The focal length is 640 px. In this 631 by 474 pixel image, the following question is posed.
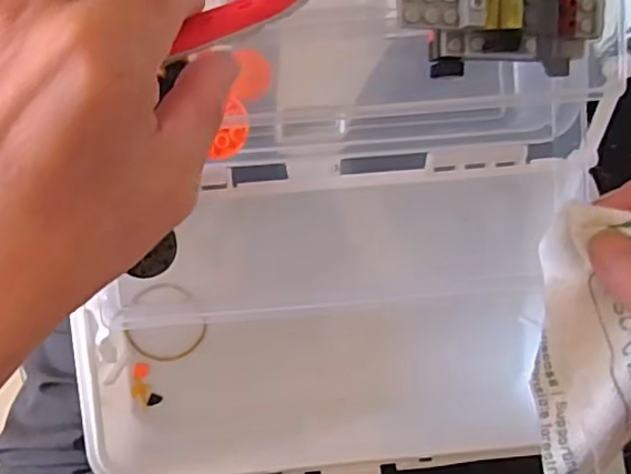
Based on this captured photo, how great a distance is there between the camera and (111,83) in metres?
0.17

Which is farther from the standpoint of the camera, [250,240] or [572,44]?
[250,240]

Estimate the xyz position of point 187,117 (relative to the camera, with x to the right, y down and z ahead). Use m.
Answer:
(-0.045, -0.041, 0.217)

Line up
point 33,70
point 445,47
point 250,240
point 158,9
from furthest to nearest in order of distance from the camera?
point 250,240
point 445,47
point 158,9
point 33,70

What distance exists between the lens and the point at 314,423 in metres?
0.38

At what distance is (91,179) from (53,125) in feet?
0.06

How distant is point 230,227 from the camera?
15.31 inches

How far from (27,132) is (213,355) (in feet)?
0.81

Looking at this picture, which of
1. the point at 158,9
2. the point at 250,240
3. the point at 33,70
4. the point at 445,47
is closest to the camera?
the point at 33,70

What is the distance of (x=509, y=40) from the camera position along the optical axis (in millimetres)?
263

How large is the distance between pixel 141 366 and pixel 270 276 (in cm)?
9.7

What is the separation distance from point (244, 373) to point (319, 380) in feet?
0.16

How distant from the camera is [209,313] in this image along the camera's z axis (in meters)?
0.39

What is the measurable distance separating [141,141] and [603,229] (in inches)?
7.60

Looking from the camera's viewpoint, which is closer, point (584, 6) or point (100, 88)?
point (100, 88)

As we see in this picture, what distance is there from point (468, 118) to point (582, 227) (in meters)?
0.14

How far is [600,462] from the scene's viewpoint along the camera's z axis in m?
0.29

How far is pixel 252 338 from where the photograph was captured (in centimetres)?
39.1

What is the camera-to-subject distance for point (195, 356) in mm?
391

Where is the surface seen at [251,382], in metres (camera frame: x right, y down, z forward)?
(-0.041, 0.090, 0.387)

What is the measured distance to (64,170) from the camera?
17.1 cm

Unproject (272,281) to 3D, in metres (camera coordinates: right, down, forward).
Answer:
(-0.029, 0.028, 0.396)

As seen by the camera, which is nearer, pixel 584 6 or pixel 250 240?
pixel 584 6
